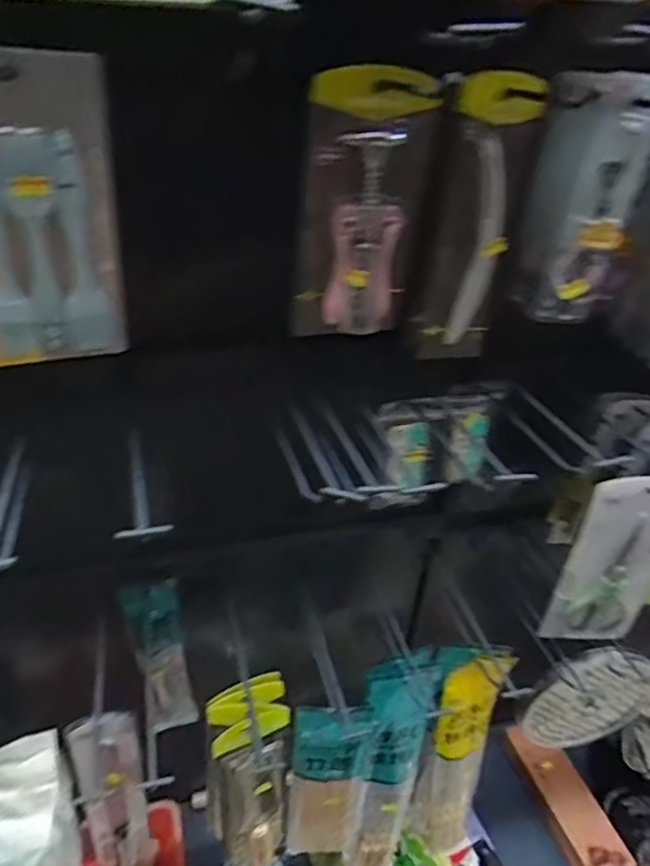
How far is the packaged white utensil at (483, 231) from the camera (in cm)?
56.5
